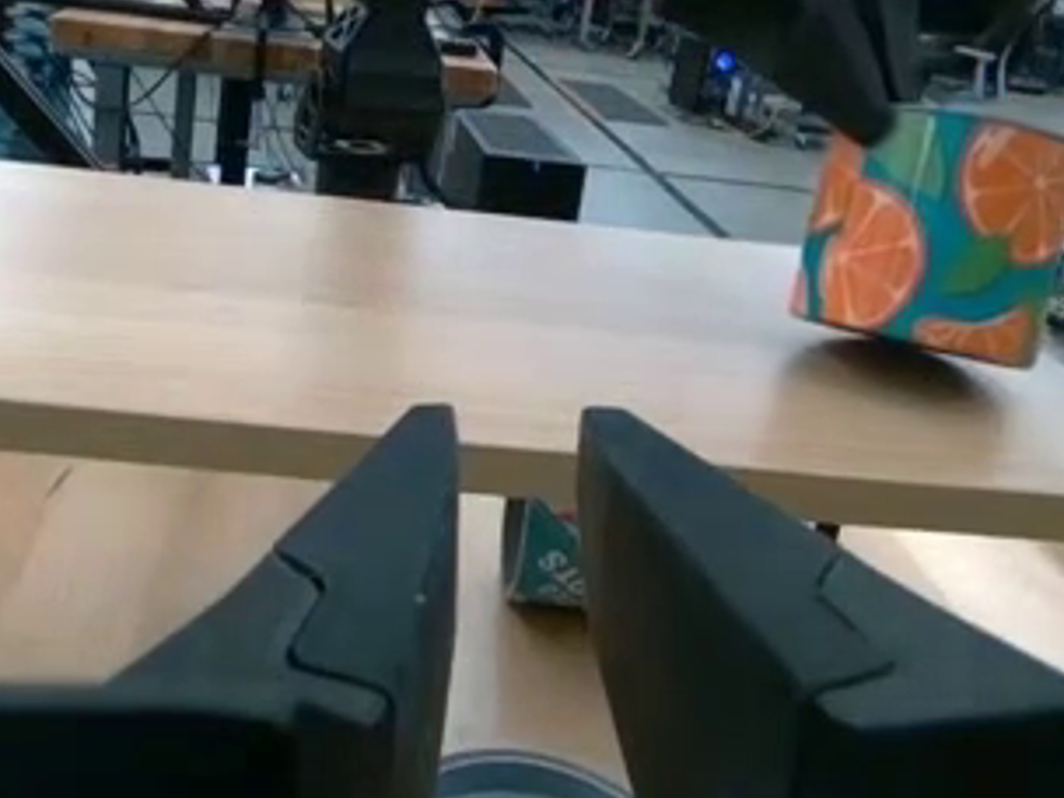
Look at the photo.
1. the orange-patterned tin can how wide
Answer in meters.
0.062 metres.
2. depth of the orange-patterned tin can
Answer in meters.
0.285 metres.
